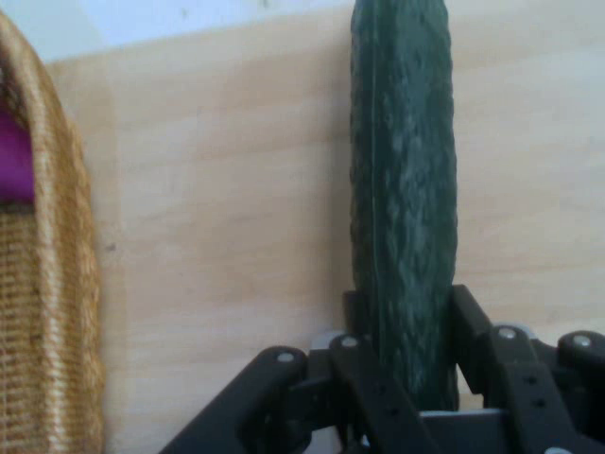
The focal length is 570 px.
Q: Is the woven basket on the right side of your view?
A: No, it's on the left.
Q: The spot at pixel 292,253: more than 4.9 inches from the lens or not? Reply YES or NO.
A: YES
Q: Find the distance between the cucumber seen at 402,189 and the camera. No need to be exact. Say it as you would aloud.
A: Seven inches
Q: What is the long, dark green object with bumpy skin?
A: It's a cucumber.
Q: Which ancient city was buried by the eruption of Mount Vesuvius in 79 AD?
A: Pompeii.
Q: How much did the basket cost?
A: I can't tell what the basket cost just from looking at it.
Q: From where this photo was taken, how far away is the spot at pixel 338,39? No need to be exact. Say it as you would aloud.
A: Eleven inches
